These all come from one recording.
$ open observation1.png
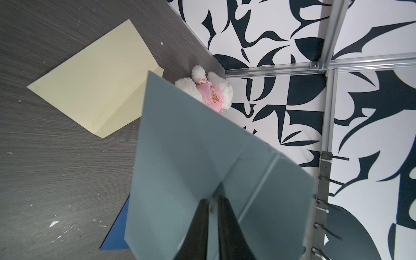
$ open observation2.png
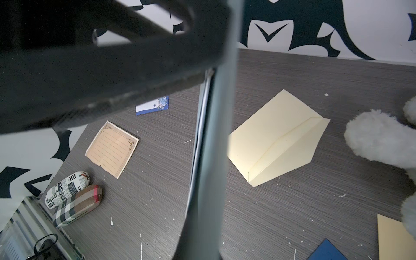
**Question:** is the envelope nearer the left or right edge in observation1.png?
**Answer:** left

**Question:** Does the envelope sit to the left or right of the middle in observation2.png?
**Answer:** right

